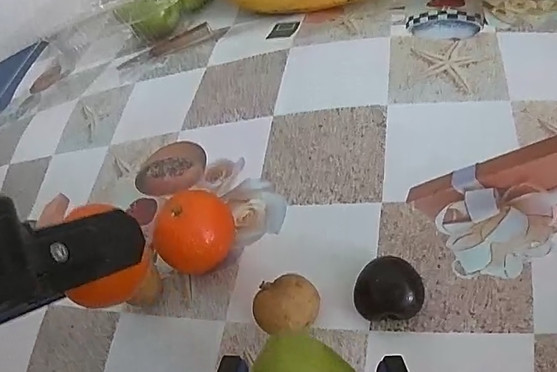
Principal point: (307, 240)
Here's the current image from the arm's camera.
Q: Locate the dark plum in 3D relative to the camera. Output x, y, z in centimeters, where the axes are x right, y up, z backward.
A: (3.1, -1.4, -16.6)
